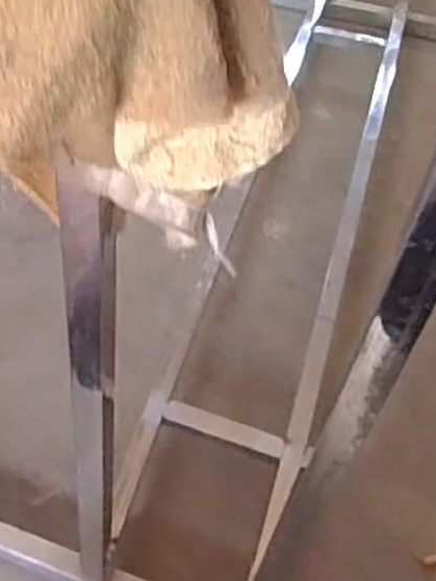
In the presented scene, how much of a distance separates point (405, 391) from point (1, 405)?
55.8 centimetres

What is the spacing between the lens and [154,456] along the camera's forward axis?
945mm

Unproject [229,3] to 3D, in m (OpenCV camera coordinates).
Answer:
(0.005, -0.115, 0.286)

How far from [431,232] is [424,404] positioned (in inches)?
31.34

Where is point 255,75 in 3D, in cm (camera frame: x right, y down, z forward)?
(1.6, -9.2, 31.2)

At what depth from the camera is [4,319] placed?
1.042 metres

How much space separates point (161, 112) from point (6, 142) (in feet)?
0.213

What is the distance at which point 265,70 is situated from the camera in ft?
1.041

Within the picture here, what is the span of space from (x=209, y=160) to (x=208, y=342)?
0.759 meters

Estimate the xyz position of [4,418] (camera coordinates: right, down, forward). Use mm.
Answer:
(-287, 171, 1004)

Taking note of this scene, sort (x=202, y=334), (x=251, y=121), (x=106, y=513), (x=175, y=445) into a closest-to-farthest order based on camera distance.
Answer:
(x=251, y=121) < (x=106, y=513) < (x=175, y=445) < (x=202, y=334)

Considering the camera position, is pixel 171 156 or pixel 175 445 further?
pixel 175 445

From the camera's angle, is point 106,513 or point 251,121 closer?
point 251,121

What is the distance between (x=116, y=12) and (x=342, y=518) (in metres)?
0.806

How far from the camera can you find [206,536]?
92.9 cm

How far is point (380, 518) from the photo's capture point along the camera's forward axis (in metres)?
0.957

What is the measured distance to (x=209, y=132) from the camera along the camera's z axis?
1.084ft

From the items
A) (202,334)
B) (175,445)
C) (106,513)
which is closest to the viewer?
(106,513)

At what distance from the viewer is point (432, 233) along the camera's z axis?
1.084ft

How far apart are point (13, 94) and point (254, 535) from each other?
0.784 m

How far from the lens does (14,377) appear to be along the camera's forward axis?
102.7 centimetres

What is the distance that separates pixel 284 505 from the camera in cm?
90.6
